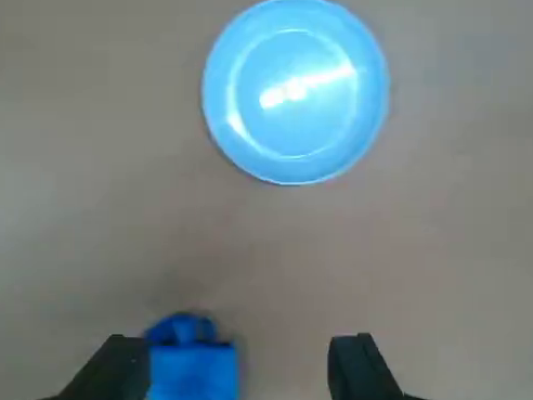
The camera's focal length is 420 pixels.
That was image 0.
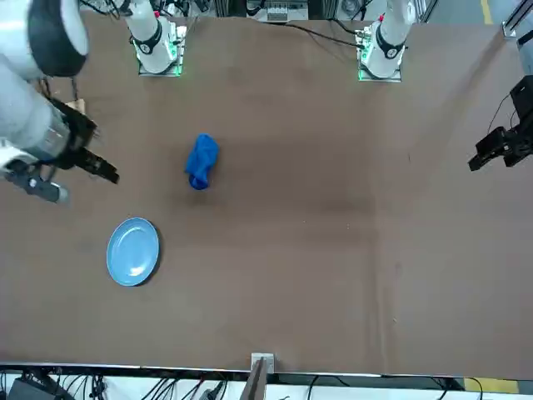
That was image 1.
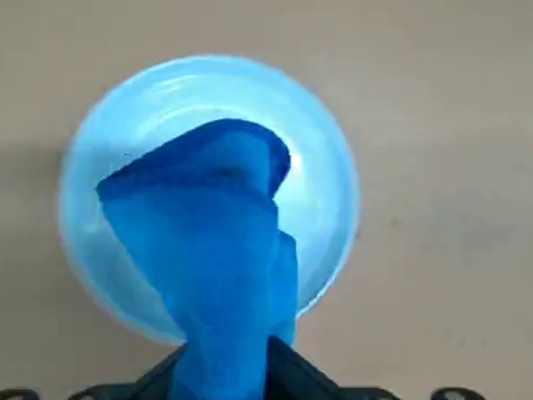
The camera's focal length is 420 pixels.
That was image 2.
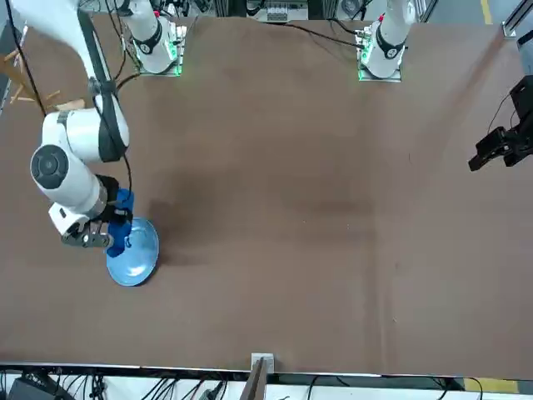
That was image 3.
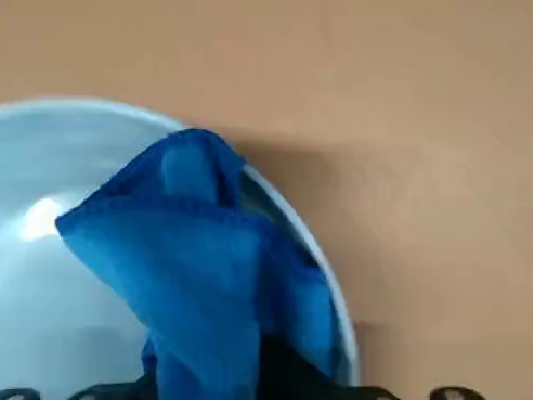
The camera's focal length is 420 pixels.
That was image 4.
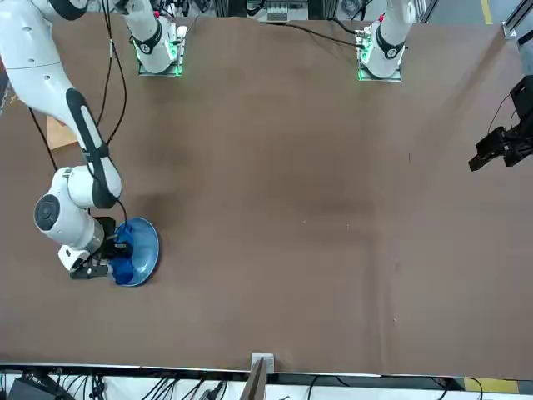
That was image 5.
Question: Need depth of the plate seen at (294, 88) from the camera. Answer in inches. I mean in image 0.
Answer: 18.6

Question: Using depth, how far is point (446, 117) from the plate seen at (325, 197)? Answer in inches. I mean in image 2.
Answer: 4.6

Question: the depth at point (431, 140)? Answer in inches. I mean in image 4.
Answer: 6.3

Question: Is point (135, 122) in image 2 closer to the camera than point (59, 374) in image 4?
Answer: No.

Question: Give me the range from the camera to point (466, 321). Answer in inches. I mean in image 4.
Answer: 6.4

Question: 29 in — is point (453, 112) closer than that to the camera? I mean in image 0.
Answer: Yes.

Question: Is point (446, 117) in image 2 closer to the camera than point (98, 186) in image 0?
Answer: Yes.

